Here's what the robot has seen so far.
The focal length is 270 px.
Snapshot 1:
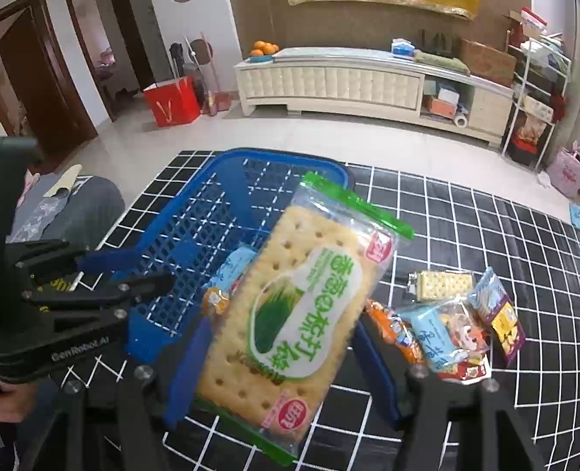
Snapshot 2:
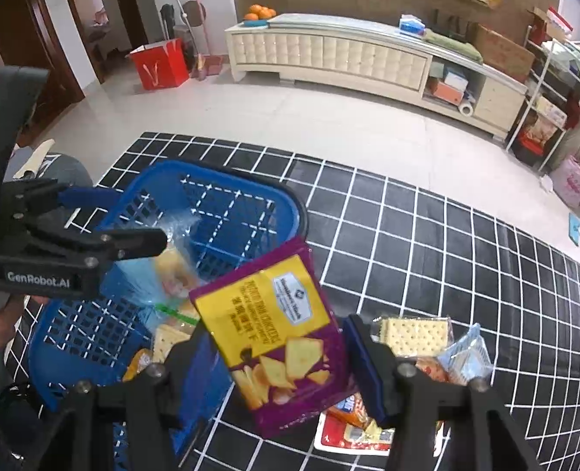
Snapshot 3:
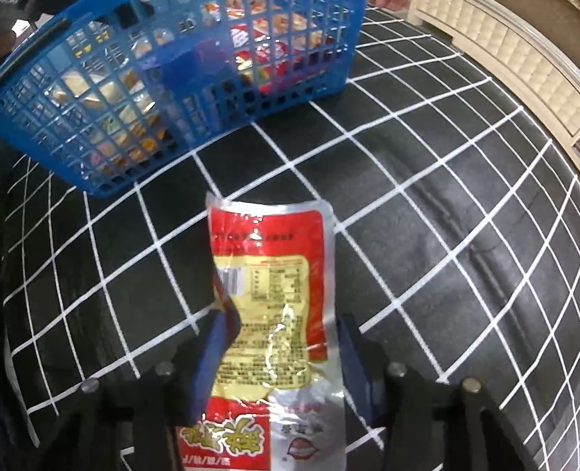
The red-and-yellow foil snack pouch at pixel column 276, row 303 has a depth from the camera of 14.5 cm.
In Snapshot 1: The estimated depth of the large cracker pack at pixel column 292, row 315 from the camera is 10.8 cm.
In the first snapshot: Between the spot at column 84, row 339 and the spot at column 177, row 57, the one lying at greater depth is the spot at column 177, row 57.
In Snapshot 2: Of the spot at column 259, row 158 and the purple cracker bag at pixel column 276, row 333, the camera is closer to the purple cracker bag at pixel column 276, row 333.
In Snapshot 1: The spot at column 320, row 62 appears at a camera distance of 128.4 cm.
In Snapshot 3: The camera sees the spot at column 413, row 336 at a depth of 14.2 cm.
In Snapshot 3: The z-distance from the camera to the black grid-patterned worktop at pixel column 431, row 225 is 16.9 cm.
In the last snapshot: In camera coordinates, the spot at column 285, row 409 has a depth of 12.3 cm.
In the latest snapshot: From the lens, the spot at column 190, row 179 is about 19.1 cm away.
